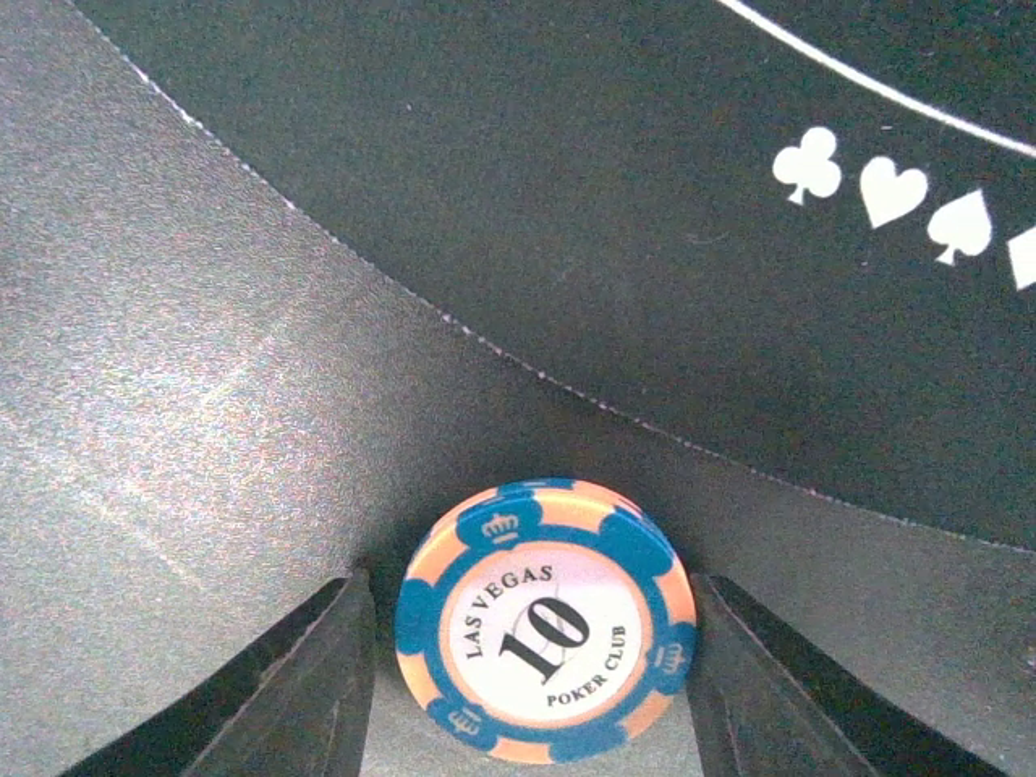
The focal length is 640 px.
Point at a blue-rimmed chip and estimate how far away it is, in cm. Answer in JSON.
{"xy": [544, 611], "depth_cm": 8.2}
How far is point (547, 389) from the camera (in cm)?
8.9
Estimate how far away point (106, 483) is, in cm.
9.4
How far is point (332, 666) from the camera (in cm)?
7.6
